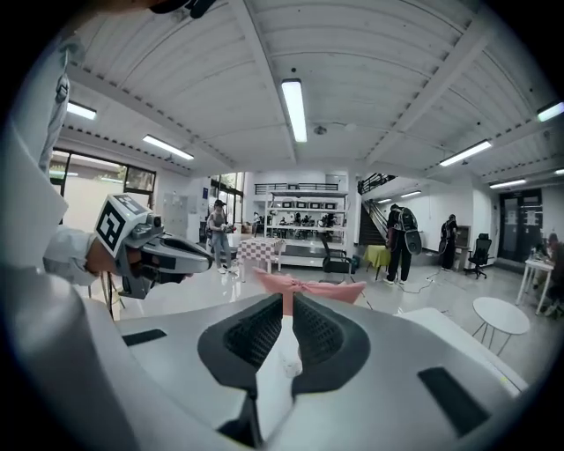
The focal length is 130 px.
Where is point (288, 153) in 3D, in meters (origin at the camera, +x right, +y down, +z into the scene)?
(0.092, -2.003, 3.339)

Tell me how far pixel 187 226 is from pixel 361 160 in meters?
5.899

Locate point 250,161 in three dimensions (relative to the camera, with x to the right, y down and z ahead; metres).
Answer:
(-1.072, -2.061, 3.845)

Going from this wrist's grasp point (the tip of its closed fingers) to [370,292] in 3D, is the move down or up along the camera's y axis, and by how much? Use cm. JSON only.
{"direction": "down", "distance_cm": 111.3}

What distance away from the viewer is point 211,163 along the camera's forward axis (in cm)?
382.4

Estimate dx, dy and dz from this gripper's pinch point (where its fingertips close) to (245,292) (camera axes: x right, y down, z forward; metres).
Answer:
(-0.679, 1.055, 2.026)

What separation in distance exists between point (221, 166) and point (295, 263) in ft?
12.617

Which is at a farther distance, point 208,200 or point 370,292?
point 208,200

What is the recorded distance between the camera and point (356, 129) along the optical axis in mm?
2051

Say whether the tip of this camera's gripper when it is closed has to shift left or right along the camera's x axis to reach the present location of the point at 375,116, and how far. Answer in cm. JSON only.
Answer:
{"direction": "right", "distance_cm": 151.5}

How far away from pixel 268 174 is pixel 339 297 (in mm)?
5216

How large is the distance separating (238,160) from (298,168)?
1.875m

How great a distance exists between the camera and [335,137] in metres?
2.427

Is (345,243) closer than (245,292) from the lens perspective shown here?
No

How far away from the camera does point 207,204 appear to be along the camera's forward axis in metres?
5.534

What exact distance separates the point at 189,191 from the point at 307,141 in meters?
4.705

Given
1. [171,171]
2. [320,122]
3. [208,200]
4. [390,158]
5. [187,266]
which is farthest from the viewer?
[208,200]

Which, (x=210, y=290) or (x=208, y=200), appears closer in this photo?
(x=210, y=290)

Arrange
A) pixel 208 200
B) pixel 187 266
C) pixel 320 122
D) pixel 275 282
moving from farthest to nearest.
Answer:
1. pixel 208 200
2. pixel 320 122
3. pixel 275 282
4. pixel 187 266

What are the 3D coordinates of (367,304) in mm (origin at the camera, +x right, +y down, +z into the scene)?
(1263, 1183, 1714)

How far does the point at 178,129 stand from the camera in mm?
1879

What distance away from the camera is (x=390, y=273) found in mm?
2276

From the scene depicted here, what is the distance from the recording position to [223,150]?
121.32 inches

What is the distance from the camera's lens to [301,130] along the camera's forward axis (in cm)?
181.3

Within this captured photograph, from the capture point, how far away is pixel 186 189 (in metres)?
4.384

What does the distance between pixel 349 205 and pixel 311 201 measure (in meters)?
0.951

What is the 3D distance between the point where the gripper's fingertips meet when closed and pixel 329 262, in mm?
2117
